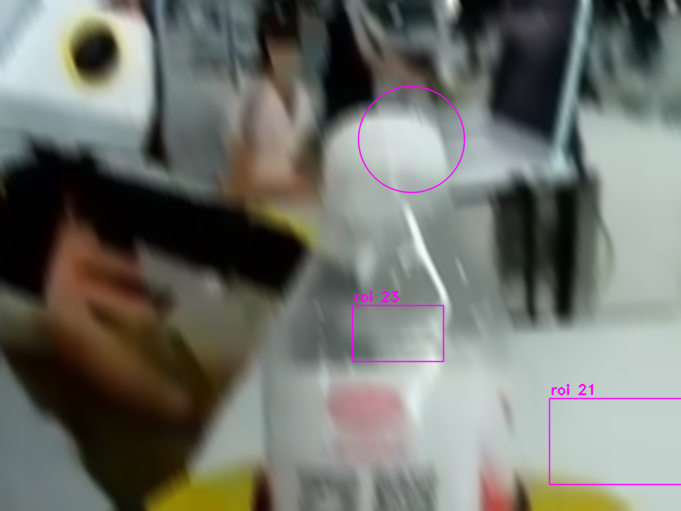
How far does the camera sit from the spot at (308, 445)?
3.4 inches
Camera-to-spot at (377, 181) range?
4.6 inches
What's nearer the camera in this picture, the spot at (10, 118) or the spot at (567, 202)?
The spot at (10, 118)
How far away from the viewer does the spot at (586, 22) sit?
17.1 inches
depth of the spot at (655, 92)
162.1 inches
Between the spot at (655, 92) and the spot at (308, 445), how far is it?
209.7 inches
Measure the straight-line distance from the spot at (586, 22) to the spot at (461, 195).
8.9 inches
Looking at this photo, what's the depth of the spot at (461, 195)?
20.1 inches
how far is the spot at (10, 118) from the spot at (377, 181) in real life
6.0 inches
